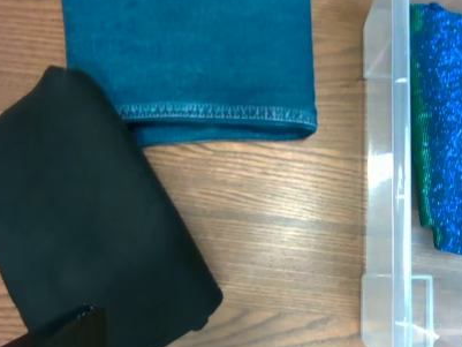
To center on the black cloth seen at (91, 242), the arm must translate left.
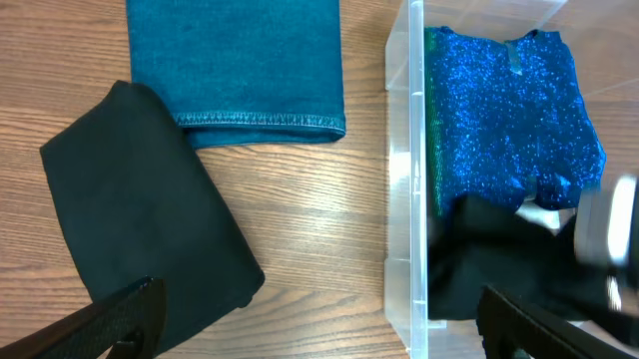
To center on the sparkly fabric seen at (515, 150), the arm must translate right.
